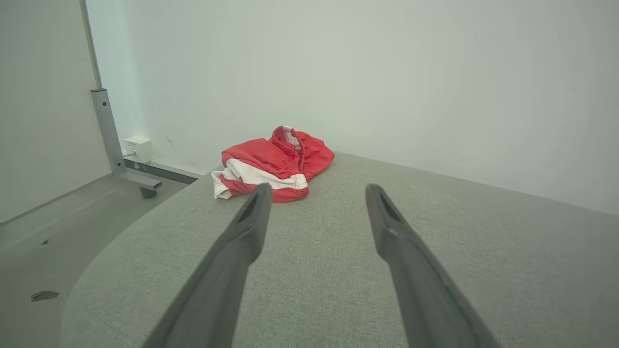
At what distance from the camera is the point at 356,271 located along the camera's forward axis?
251 millimetres

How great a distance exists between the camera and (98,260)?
0.810 ft

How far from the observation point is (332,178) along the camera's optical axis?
419mm

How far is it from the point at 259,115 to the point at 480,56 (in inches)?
25.23

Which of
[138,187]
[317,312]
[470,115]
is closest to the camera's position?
[317,312]

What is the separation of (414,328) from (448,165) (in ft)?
2.430

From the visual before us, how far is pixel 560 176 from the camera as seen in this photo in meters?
0.623

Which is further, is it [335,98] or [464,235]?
[335,98]

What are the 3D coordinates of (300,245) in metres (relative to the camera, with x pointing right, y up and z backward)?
(-0.011, -0.092, -0.276)

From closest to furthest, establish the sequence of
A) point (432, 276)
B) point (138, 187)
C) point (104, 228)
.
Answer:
1. point (432, 276)
2. point (104, 228)
3. point (138, 187)

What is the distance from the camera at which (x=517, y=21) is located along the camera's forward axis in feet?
1.726

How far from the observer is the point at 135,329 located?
0.185 m

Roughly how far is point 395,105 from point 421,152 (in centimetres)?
16.3

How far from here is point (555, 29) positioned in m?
0.512

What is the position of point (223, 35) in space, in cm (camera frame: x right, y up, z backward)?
(-26.3, 40.5, -70.9)

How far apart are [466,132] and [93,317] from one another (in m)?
0.808

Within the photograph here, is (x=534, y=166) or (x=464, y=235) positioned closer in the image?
(x=464, y=235)

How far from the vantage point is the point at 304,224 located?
1.006ft

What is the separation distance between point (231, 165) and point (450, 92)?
59.4 cm

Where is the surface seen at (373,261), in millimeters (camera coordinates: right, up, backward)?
(72, -107, -263)

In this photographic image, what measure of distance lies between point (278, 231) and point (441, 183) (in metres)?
0.328

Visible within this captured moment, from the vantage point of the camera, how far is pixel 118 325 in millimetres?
187

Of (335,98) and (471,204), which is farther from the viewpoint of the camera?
(335,98)
